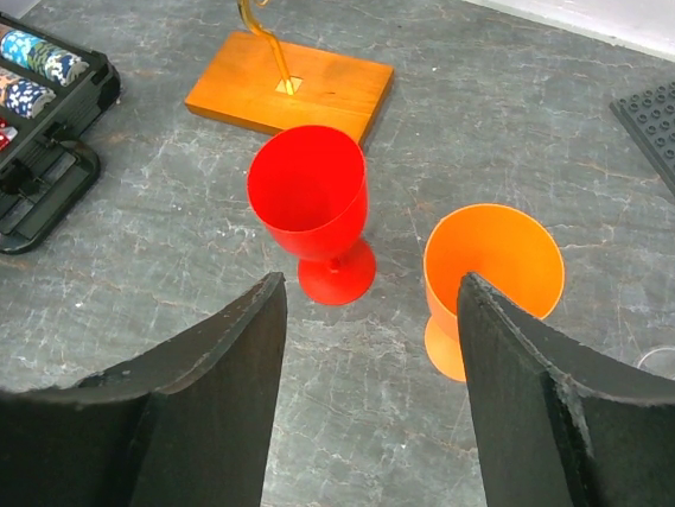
> Is the red goblet sitting left or right of the fingertips?
left
